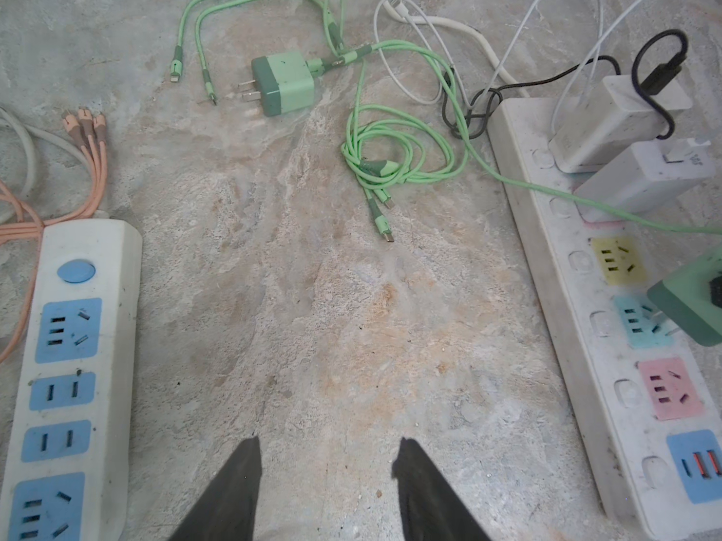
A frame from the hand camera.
**Question:** From the tips of the fingers, how far forward along the approach axis is the white plug at (639, 180)? A rough figure will do. Reply in plain English.
**Answer:** 6 inches or so.

**Question:** lateral/vertical alignment correction for the white plug at (639, 180)
A rough figure will do. Reply in plain English.
**Answer:** Approximately 8 inches right and 2 inches up.

